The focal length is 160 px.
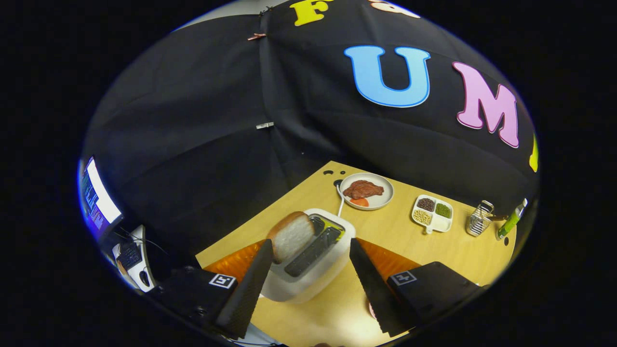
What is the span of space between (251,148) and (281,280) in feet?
2.577

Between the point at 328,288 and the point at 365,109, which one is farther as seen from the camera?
the point at 365,109

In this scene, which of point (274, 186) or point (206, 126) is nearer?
point (206, 126)

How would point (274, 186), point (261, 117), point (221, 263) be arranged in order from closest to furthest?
1. point (221, 263)
2. point (261, 117)
3. point (274, 186)

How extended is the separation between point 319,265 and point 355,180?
500 mm

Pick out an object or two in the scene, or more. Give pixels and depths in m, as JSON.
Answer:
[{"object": "bread slice", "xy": [291, 236], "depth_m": 0.235}, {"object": "white toaster", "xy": [308, 270], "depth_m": 0.206}]

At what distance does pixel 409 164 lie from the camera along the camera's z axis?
1.981ft

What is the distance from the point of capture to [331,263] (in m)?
0.218

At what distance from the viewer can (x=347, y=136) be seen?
735mm

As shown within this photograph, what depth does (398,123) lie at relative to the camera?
0.535 meters

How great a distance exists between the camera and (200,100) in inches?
19.64

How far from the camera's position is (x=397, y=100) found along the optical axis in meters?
0.472

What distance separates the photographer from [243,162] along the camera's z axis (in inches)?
31.64

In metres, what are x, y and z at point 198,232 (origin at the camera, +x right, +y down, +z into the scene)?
(-0.638, 0.335, 0.672)

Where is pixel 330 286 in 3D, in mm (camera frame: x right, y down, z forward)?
(45, 301, 302)

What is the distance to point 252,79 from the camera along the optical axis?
643 millimetres

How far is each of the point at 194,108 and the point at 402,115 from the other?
2.938 feet

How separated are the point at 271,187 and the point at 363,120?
0.717m
